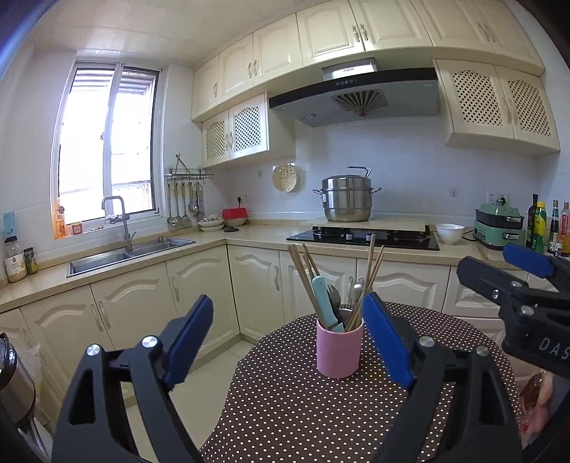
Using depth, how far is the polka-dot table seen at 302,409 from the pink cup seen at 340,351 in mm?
Approx. 117 mm.

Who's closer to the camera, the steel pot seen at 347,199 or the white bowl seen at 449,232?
The white bowl.

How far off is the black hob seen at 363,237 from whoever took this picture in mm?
Approx. 1021 mm.

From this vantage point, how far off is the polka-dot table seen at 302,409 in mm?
Approx. 269 mm.

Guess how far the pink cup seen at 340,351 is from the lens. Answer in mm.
Approx. 320 mm.

